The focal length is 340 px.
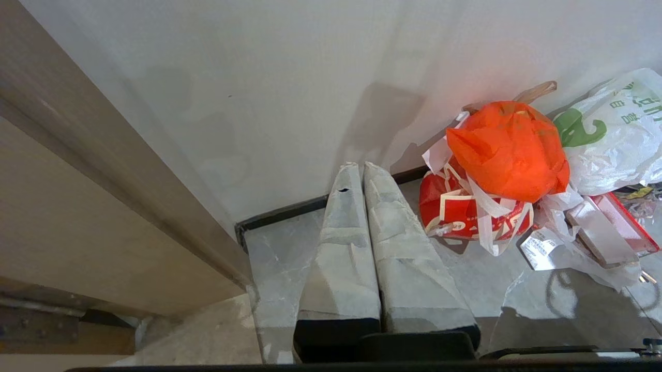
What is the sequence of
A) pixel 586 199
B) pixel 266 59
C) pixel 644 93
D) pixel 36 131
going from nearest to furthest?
1. pixel 36 131
2. pixel 266 59
3. pixel 644 93
4. pixel 586 199

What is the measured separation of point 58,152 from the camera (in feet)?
0.88

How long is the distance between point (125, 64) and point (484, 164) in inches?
21.08

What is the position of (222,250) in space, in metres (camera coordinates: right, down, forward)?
(-0.192, 0.104, 0.602)

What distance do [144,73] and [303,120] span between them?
0.24 meters

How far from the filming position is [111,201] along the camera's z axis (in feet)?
1.10

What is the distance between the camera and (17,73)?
0.22 meters

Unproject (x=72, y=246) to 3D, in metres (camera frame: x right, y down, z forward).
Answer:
(-0.293, 0.062, 0.383)

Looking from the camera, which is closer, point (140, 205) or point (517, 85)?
point (140, 205)

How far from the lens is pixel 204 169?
1.956ft

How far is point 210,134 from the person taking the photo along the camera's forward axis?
52.5 centimetres

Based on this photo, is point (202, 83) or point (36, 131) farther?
point (202, 83)

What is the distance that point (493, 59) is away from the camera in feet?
1.90

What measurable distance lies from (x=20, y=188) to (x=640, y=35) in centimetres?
99.4

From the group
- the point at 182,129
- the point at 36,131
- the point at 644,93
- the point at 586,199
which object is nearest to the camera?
the point at 36,131

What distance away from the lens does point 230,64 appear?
1.406ft

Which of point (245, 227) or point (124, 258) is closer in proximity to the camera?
point (124, 258)

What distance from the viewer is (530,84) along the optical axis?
687 millimetres

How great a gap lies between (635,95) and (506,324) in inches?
21.28

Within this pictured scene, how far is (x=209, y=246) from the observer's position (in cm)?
53.4

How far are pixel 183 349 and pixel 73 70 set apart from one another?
2.059 feet

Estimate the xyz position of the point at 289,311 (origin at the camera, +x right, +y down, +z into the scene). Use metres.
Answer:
(-0.091, 0.269, 0.758)

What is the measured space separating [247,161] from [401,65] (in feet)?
1.03
